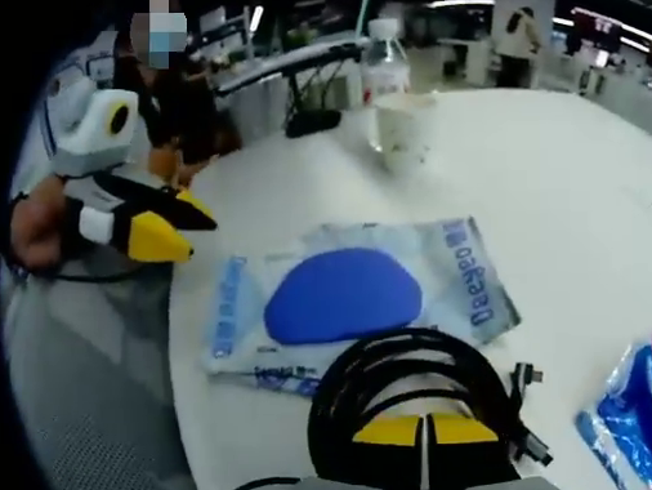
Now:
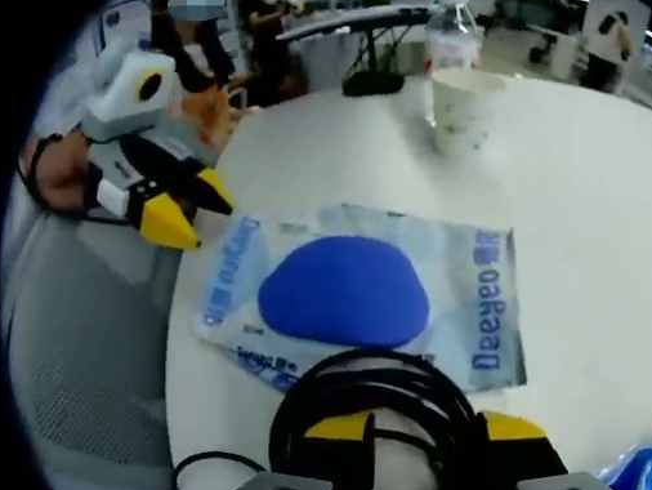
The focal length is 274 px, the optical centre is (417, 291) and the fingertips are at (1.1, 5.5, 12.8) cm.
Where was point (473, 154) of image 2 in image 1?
[420, 166]
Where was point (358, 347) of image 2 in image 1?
[369, 336]
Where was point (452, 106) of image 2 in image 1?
[397, 127]
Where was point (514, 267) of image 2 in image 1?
[482, 241]
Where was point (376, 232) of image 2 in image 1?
[357, 242]
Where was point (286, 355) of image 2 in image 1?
[304, 362]
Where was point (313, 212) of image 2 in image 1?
[294, 238]
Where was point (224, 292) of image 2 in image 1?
[228, 324]
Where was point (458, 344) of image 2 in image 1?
[455, 313]
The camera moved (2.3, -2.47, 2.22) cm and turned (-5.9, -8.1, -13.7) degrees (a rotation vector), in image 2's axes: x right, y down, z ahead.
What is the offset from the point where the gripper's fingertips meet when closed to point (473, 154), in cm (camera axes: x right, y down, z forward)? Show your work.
Match in image 1: (420, 166)
Lens distortion: too large to triangulate
Depth ≈ 23.2 cm
Right of the camera ≈ 5.3 cm
Down from the camera ≈ -13.0 cm
Offset = (right, down, depth) − fingertips = (5.3, -13.0, 23.2) − (1.1, 5.5, 12.8) = (4.2, -18.5, 10.4) cm
Between the fingers? no
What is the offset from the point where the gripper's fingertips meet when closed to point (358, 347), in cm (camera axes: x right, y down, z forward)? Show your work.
Match in image 1: (369, 336)
Lens distortion: small
Without the rotation = (369, 336) rotated by (5.9, 8.1, 13.7) degrees = (402, 299)
Shift in y = 299 − 347 = -48 px
Pixels from centre = 299 − 291 = 8 px
Depth = (focal length × move down − pixels from centre × move ahead) / shift = (274 × (-2.47) − 8 × 2.22) / (-48) = (-676.78 − 17.76) / (-48) = -694.54 / (-48) = 14.5 cm
Right of the camera ≈ -3.2 cm
Down from the camera ≈ 3.1 cm
Offset = (right, down, depth) − fingertips = (-3.2, 3.1, 14.5) − (1.1, 5.5, 12.8) = (-4.3, -2.4, 1.7) cm
Between the fingers? no
